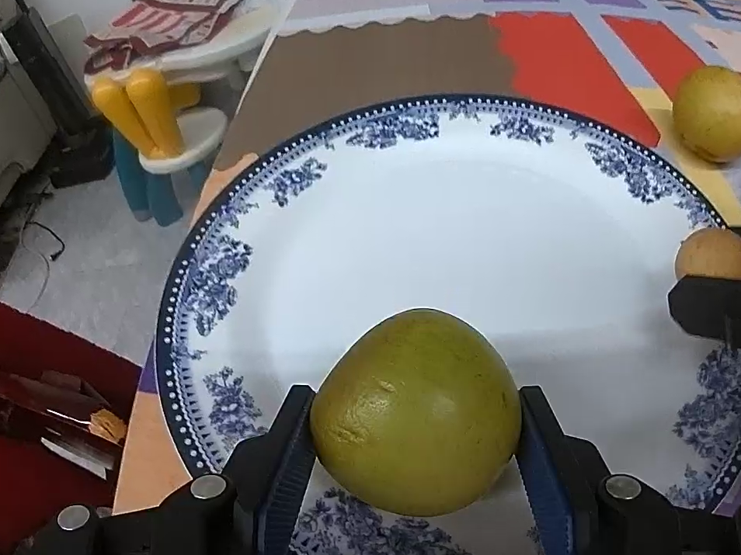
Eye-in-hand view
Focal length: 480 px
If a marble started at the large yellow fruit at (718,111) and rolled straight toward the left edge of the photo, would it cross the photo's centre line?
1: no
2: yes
2
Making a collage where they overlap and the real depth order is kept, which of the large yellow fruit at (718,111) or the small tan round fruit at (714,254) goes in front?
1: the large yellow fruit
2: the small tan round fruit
2
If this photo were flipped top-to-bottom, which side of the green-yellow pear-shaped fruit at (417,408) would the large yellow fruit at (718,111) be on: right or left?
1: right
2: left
1
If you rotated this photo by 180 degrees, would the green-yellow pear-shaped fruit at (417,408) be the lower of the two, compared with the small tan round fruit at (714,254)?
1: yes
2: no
2
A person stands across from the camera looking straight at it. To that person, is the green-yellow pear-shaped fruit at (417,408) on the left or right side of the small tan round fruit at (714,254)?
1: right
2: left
1
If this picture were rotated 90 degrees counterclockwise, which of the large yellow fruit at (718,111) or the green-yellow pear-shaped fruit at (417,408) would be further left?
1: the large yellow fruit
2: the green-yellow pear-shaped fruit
1
